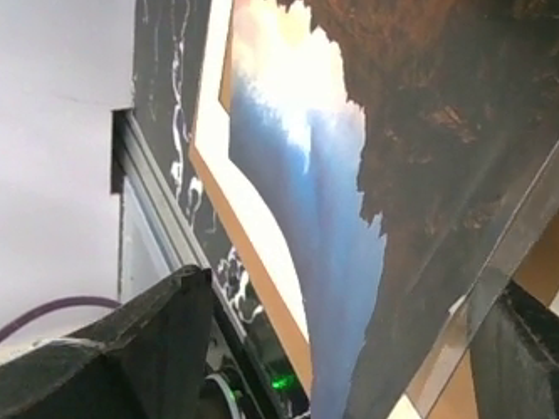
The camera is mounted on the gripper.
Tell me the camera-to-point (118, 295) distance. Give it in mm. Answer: 798 millimeters
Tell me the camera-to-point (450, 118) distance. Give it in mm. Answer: 235 millimeters
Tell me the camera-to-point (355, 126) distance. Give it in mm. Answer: 293 millimeters
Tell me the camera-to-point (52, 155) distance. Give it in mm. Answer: 659 millimeters
